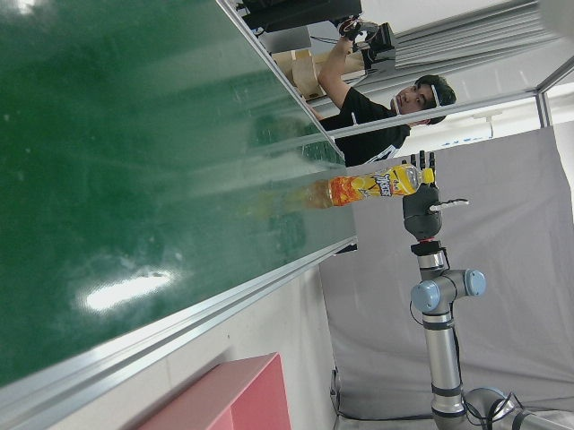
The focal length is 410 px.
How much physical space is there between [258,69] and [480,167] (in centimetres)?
124.1

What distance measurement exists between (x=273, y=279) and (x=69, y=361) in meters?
0.271

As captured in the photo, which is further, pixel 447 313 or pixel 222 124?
pixel 447 313

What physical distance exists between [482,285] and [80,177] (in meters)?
1.162

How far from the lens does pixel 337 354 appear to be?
1.651 m

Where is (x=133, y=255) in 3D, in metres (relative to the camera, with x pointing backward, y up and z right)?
(-0.200, -0.020, -0.075)

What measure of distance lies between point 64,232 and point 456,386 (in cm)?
117.0

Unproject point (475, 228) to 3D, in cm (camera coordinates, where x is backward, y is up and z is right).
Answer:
(-150.5, -5.1, 68.2)

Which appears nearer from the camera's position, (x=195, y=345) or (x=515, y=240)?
(x=195, y=345)

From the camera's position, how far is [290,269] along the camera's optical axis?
485 mm

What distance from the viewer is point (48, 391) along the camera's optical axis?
146 mm

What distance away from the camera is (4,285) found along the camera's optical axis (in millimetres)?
134

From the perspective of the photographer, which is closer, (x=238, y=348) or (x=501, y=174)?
(x=238, y=348)

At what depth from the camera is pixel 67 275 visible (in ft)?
0.524

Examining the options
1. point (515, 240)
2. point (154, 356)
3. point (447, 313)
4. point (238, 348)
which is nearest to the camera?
point (154, 356)

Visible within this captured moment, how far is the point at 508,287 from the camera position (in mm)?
1477

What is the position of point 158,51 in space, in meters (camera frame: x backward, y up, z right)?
(-0.258, 0.102, -0.081)

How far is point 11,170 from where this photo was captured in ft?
0.467

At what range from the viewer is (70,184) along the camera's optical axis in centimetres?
16.8

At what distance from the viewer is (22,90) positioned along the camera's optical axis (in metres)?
0.152

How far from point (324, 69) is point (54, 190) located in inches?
79.35

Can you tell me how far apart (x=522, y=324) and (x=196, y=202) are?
1.542m

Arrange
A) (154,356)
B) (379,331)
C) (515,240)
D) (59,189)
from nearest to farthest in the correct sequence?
(59,189)
(154,356)
(515,240)
(379,331)
